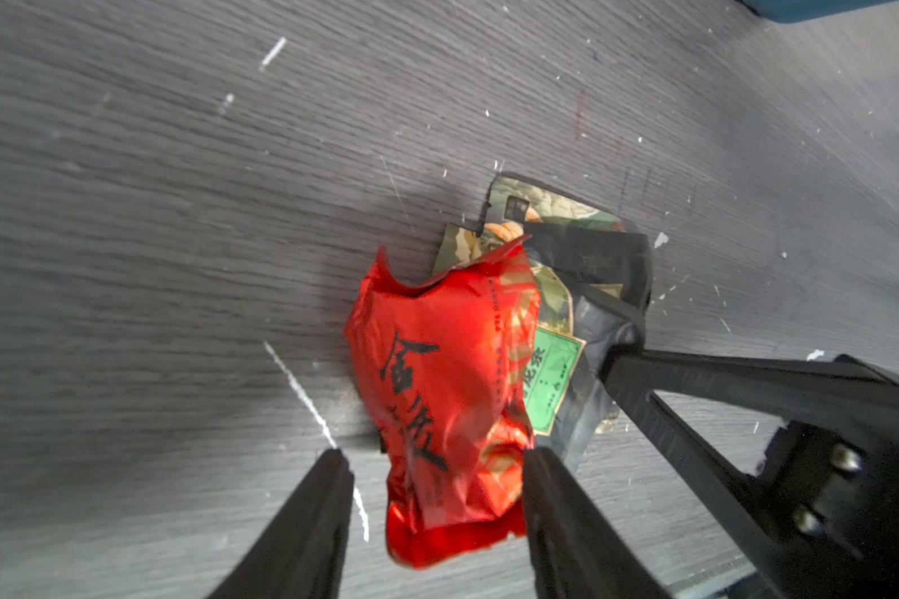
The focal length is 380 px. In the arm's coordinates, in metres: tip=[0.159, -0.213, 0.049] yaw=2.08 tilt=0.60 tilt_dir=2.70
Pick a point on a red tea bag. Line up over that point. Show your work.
Red tea bag: pixel (436, 377)
Going straight down, the gripper lands at: (427, 474)
Gap right in the picture ≈ 0.003 m
Gap up in the picture ≈ 0.024 m
Picture right, in the arm's axes = (cos(yaw), sin(yaw)) = (cos(2.08), sin(2.08)) = (-0.487, 0.873)
Picture up, in the arm's axes = (-sin(yaw), cos(yaw)) = (-0.873, -0.487)
Move = gap right × picture right + gap up × picture up = 0.003 × (-0.487, 0.873) + 0.024 × (-0.873, -0.487) = (-0.022, -0.009) m
Target = tip + move = (0.159, -0.213) + (-0.022, -0.009) = (0.137, -0.222) m
Distance to move = √((-0.022)² + (-0.009)²) = 0.024 m
Already lined up (within 0.02 m)? 0.024 ≥ 0.02, so no
